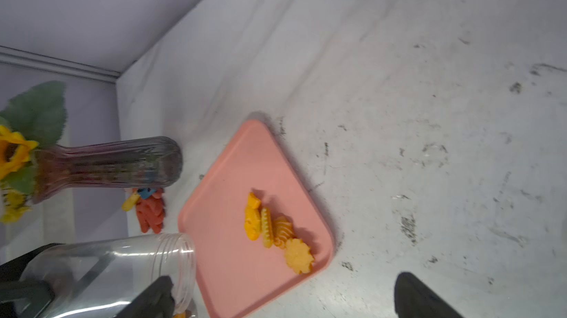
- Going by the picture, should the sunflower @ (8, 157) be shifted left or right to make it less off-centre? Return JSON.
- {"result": "right"}
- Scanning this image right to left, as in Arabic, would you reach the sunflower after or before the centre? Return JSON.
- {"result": "after"}
